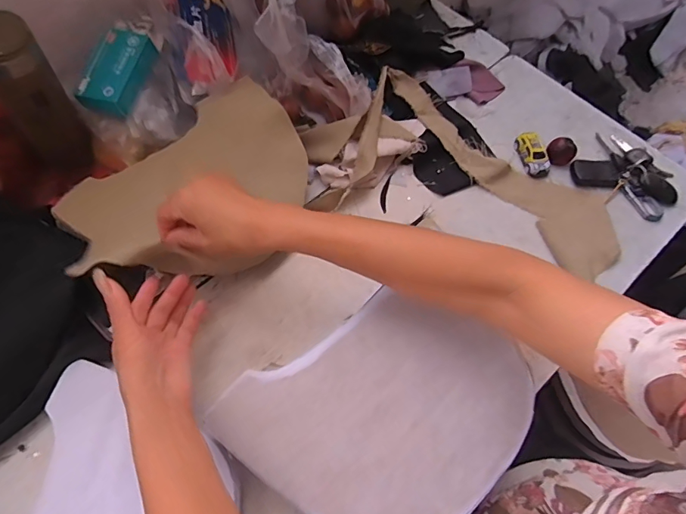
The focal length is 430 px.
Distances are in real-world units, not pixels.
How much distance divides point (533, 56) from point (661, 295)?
686 millimetres

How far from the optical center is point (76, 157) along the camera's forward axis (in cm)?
51.8

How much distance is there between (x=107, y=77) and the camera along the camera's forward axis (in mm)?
494

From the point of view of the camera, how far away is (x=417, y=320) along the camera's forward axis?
39.7 centimetres

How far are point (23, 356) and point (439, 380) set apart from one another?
42.3 cm

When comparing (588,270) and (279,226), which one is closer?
(279,226)

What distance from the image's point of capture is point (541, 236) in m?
0.538

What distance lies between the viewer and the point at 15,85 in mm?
426

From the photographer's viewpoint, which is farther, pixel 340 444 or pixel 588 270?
pixel 588 270

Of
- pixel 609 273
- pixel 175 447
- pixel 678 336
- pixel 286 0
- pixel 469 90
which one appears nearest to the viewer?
pixel 678 336

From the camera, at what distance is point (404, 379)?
15.19 inches

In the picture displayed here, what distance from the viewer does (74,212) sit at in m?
0.468

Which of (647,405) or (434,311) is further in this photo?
(434,311)

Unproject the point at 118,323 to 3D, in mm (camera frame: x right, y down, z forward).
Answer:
(-185, 55, 347)

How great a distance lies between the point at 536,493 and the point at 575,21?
1.146 m

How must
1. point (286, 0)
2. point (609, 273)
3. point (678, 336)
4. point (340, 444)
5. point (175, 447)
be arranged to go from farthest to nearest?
point (609, 273) > point (286, 0) > point (340, 444) > point (175, 447) > point (678, 336)

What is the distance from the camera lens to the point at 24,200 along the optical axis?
0.492 m

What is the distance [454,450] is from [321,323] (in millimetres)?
194

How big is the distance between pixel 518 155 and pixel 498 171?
0.168ft

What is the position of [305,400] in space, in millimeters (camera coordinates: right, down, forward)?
(-34, 128, 380)

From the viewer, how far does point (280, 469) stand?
35.7 centimetres

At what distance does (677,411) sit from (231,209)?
1.070ft

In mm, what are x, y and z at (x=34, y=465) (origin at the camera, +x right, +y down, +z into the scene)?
(-305, 206, 415)
